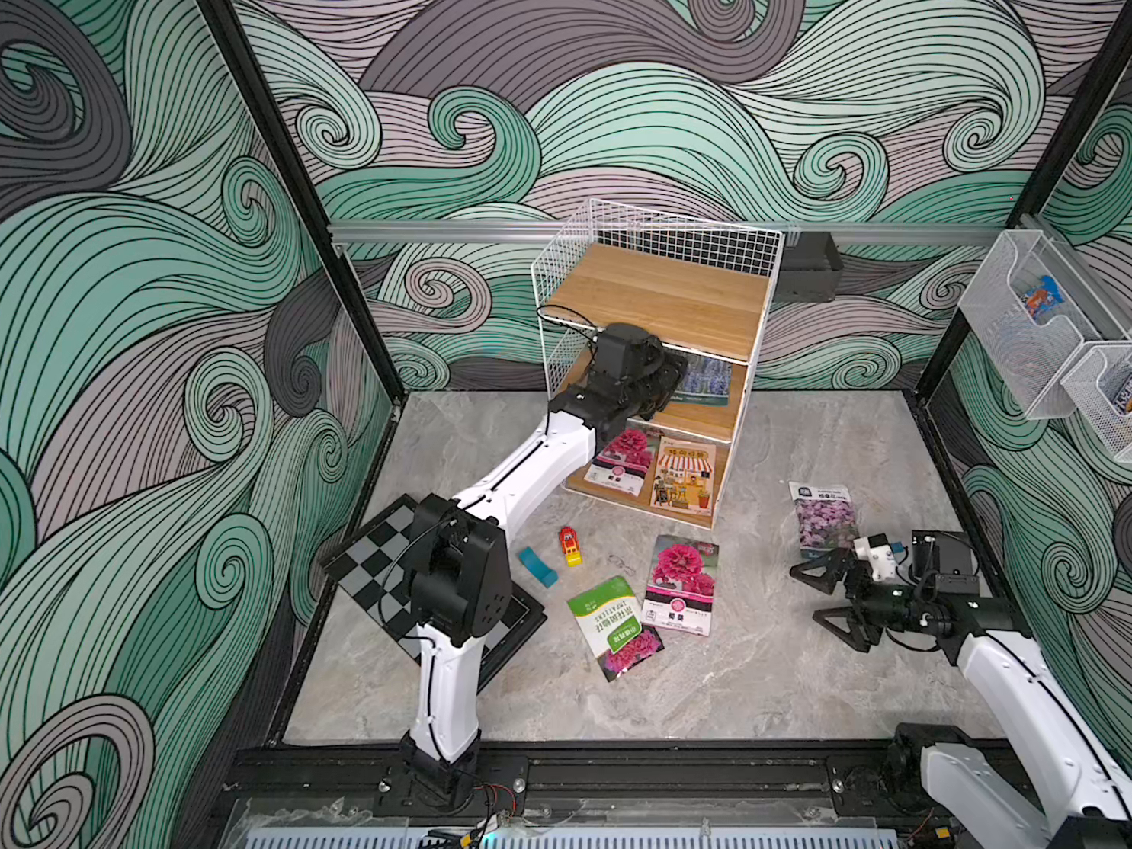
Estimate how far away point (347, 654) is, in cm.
87.0
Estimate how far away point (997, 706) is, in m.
0.522
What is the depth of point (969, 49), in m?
0.771
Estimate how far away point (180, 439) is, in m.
0.685
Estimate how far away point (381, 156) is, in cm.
89.6
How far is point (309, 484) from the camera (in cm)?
95.6
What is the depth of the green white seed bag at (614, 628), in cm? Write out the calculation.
Edges: (585, 642), (644, 613)
Physical size: about 10.5 cm
Apparent size = sqrt((644 - 585)^2 + (642 - 613)^2) = 66 px
Focal length: about 550 px
Depth = focal length * physical size / apparent size = 550 * 10.5 / 66 = 87.5 cm
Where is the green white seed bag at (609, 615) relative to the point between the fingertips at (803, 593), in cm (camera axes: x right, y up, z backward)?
-28.7, -6.4, -10.1
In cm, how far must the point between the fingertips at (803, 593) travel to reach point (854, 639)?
9.0
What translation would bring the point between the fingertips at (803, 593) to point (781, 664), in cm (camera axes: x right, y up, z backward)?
-1.7, -12.7, -5.6
